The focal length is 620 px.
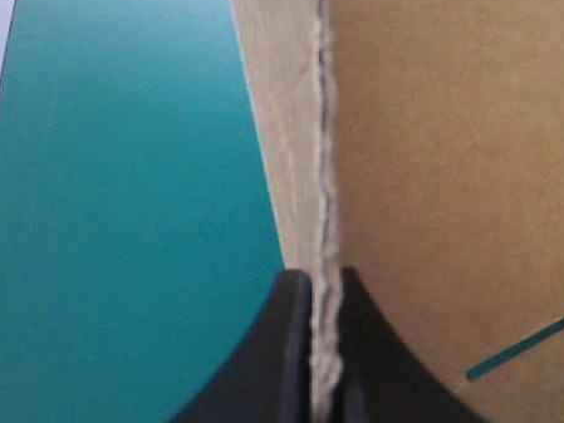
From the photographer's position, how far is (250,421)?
7.2 centimetres

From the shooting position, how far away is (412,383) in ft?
0.26

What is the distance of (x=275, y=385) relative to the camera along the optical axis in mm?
80

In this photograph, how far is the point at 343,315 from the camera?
97 millimetres

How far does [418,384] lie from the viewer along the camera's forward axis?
0.08 metres
